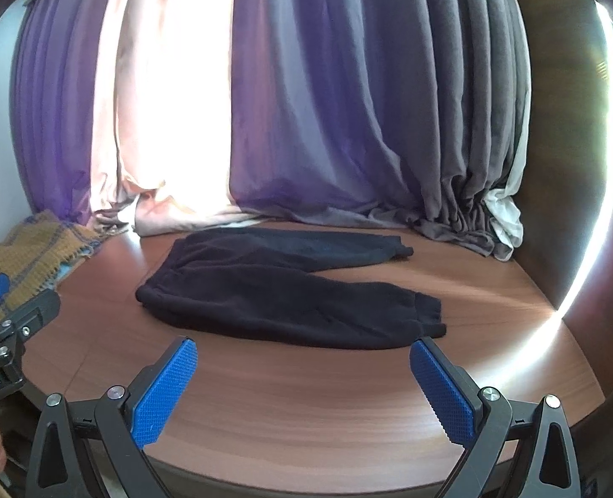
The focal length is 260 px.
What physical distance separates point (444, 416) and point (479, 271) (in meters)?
0.578

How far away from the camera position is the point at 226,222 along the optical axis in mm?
687

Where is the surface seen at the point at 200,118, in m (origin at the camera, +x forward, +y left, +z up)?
(0.574, 0.273, 0.339)

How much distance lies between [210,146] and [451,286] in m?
0.671

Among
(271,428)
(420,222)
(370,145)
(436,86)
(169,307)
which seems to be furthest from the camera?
(420,222)

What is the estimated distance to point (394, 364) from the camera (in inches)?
12.66

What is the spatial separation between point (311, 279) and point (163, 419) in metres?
0.361

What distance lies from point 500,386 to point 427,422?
0.141m

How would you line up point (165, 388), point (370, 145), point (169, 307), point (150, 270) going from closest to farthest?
point (165, 388) → point (169, 307) → point (150, 270) → point (370, 145)

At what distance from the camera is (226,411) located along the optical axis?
257 millimetres

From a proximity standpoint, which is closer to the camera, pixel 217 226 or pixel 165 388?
pixel 165 388

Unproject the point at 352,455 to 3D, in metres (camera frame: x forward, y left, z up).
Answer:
(0.211, -0.050, -0.221)

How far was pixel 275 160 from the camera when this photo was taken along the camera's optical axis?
58.7 cm

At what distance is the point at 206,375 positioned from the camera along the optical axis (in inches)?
11.86

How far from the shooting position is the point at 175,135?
576 mm

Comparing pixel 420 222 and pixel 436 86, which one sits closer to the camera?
pixel 436 86

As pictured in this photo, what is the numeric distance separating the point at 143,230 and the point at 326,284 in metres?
0.554

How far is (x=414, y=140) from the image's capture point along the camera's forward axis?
0.527m

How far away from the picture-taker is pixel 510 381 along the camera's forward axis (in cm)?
26.3

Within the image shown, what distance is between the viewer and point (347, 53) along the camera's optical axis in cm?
45.0

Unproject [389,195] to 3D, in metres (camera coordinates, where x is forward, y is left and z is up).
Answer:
(0.677, -0.226, 0.146)

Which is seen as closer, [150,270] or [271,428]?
[271,428]

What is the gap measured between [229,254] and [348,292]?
0.260m
